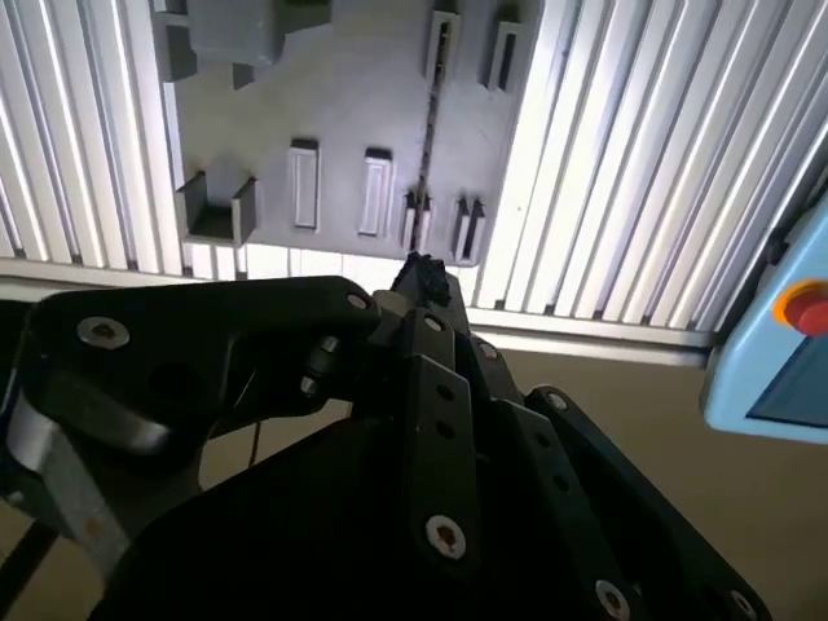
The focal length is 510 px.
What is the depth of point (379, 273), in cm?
38.2
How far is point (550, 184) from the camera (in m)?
0.347
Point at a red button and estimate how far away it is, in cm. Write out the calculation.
Position in the image: (806, 309)
Opposite edges: (806, 291), (806, 334)
Apparent size = 334 − 291 = 43 px
Actual size ≈ 2.9 cm
Depth = focal length × actual size ÷ apparent size = 510 × 2.9 ÷ 43 = 34.4 cm
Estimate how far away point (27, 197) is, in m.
0.348
